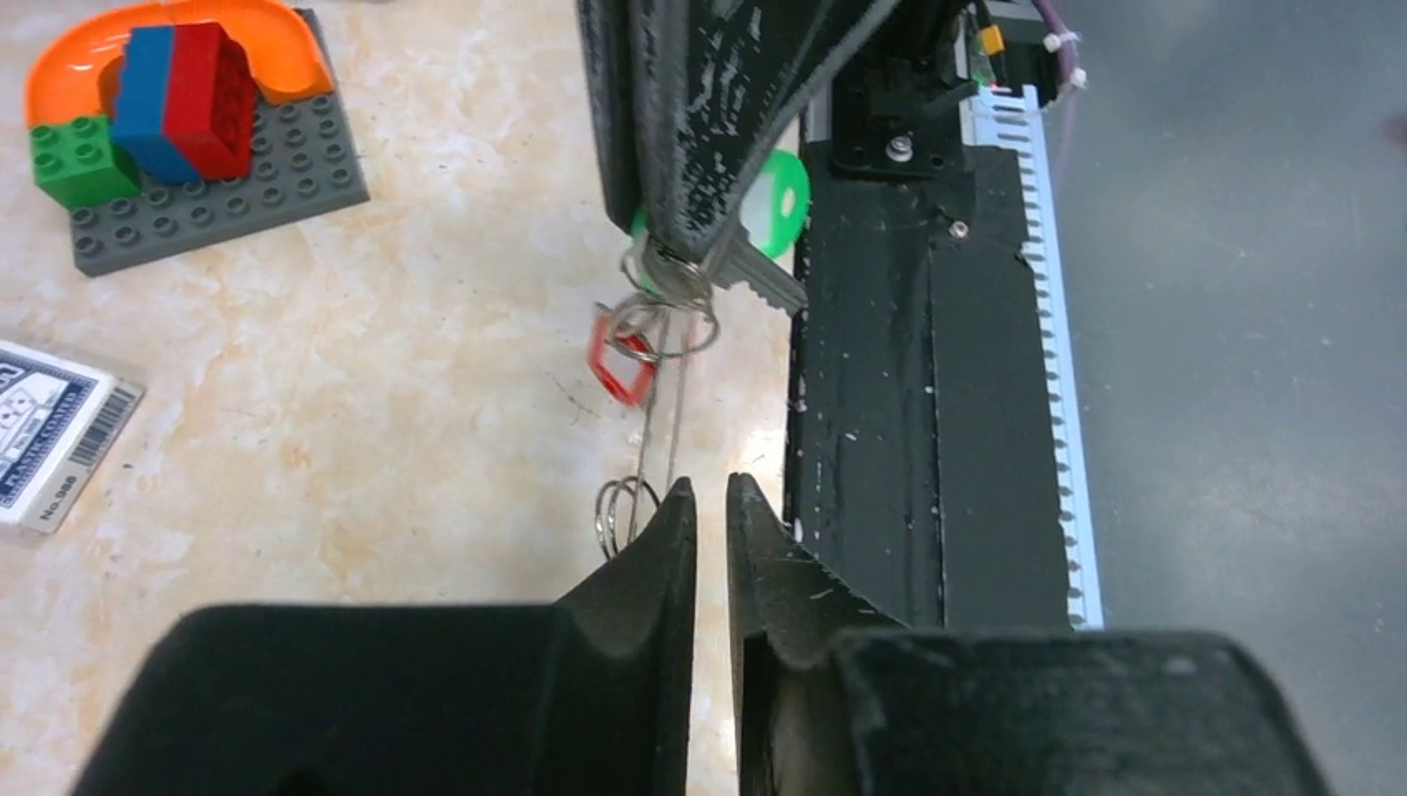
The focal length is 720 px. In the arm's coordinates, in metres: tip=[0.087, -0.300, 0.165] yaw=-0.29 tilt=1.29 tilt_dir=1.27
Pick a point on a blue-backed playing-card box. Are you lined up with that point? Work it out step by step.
Blue-backed playing-card box: at (50, 433)
Going straight down, the gripper lands at: (704, 600)
Gap right in the image ≈ -0.257 m
Gap up in the image ≈ 0.057 m
Image right, in the arm's axes = (cos(yaw), sin(yaw)) = (cos(-0.29), sin(-0.29)) = (0.958, -0.286)
Image up, in the arm's axes = (-sin(yaw), cos(yaw)) = (0.286, 0.958)
Move = gap right × image right + gap up × image up = -0.257 × (0.958, -0.286) + 0.057 × (0.286, 0.958) = (-0.230, 0.128) m
New position = tip + move = (0.087, -0.300) + (-0.230, 0.128) = (-0.143, -0.172) m
Length of the move = √((-0.230)² + 0.128²) = 0.263 m
Lined up (within 0.02 m)? 0.263 ≥ 0.02, so no
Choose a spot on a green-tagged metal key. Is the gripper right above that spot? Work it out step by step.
Green-tagged metal key: at (778, 194)
Going straight down, the gripper lands at: (704, 600)
Gap right in the image ≈ 0.012 m
Gap up in the image ≈ 0.050 m
Image right, in the arm's axes = (cos(yaw), sin(yaw)) = (cos(-0.29), sin(-0.29)) = (0.958, -0.286)
Image up, in the arm's axes = (-sin(yaw), cos(yaw)) = (0.286, 0.958)
Move = gap right × image right + gap up × image up = 0.012 × (0.958, -0.286) + 0.050 × (0.286, 0.958) = (0.026, 0.044) m
New position = tip + move = (0.087, -0.300) + (0.026, 0.044) = (0.113, -0.256) m
Length of the move = √(0.026² + 0.044²) = 0.051 m
Lined up (within 0.02 m)? 0.051 ≥ 0.02, so no
